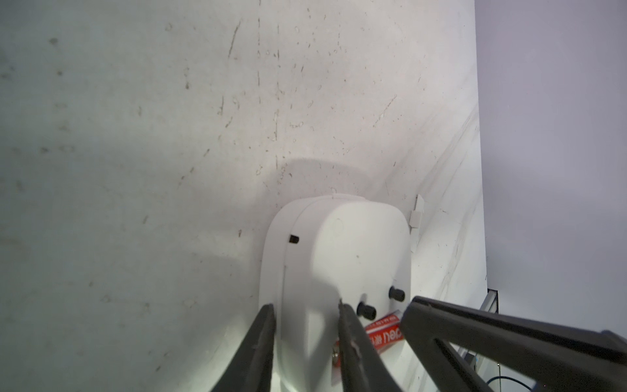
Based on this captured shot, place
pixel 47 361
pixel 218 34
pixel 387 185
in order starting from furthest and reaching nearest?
pixel 387 185, pixel 218 34, pixel 47 361

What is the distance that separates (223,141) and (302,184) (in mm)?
51

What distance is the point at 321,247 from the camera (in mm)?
90

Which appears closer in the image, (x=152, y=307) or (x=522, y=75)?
(x=152, y=307)

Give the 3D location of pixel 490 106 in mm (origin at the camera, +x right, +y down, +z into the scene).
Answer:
(381, -168, 458)

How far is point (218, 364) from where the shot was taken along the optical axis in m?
0.101

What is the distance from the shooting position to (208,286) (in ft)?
0.324

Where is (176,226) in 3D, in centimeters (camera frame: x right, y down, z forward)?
(-5.4, 1.3, 9.1)

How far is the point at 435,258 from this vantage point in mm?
271

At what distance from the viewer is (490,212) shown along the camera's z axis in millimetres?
478

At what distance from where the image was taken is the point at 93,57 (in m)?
0.075

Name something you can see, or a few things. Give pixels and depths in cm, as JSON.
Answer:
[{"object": "black knobs", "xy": [366, 309], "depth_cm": 10.6}]

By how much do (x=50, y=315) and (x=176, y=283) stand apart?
0.113 feet

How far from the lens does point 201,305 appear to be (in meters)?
0.097

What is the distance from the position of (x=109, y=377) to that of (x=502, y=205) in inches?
24.28

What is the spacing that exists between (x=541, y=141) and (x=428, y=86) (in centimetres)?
33.5

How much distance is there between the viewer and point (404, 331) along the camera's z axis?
114 millimetres

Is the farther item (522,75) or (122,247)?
(522,75)
